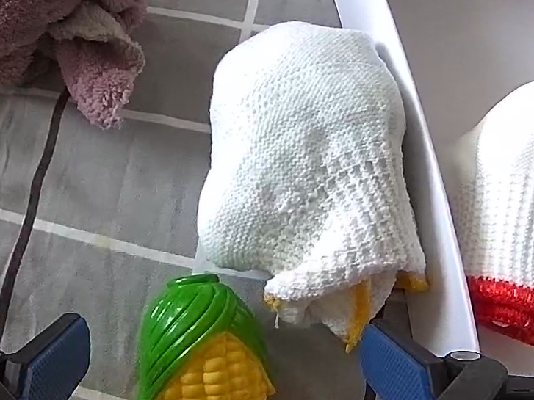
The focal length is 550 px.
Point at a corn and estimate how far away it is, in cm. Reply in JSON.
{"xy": [205, 376], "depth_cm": 14.7}
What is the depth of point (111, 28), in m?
0.193
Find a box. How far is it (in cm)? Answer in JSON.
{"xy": [385, 16], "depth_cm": 18.8}
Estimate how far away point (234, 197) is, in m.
0.168
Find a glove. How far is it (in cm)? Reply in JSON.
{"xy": [303, 158], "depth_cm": 16.2}
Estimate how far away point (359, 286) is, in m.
0.164
